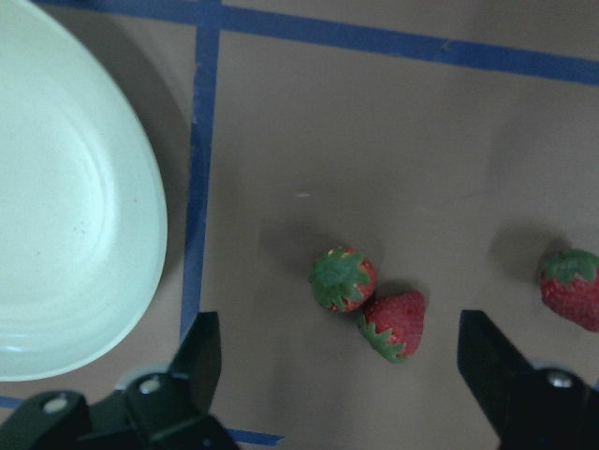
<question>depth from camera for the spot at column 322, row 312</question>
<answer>23.6 cm</answer>
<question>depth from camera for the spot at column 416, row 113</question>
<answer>19.5 cm</answer>
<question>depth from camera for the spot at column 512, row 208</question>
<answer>21.1 cm</answer>
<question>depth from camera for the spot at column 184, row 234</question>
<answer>21.9 cm</answer>
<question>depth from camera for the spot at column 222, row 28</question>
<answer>18.3 cm</answer>
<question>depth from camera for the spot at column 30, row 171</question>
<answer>20.2 cm</answer>
